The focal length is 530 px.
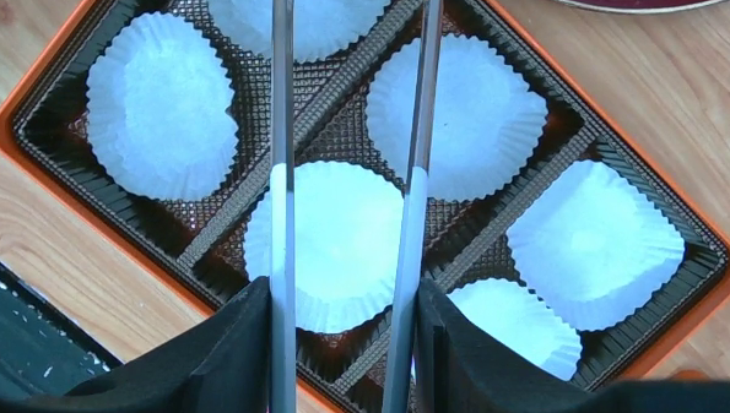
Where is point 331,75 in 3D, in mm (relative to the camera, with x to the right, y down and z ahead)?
(-17, -67, 273)

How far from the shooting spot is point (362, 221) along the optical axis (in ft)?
0.956

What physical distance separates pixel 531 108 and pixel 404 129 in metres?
0.065

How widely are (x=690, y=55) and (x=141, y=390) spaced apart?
32.3 cm

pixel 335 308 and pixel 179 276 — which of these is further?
pixel 335 308

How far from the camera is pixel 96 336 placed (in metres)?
0.321

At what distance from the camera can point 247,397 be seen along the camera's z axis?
9.7cm

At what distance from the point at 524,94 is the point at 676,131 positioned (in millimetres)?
102

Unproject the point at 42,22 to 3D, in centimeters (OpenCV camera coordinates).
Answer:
(-17.4, -9.9, 28.6)

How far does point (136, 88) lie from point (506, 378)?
0.259 metres

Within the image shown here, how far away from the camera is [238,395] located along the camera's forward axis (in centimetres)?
9.0

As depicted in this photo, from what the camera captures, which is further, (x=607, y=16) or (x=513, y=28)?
(x=607, y=16)

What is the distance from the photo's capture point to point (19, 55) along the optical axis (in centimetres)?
28.9

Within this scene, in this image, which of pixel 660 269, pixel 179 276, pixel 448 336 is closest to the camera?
pixel 448 336

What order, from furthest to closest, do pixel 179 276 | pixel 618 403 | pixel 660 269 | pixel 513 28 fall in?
pixel 660 269
pixel 179 276
pixel 513 28
pixel 618 403

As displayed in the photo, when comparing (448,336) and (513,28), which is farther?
(513,28)

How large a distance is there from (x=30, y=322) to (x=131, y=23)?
194 millimetres

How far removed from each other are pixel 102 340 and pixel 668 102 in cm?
36.2

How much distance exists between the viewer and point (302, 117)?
9.80 inches

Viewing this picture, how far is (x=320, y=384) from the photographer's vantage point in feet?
0.910

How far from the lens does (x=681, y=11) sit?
286mm

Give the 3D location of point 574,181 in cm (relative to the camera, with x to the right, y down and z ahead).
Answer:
(11.7, -1.4, 29.4)

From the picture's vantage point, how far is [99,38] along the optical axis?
0.823 feet
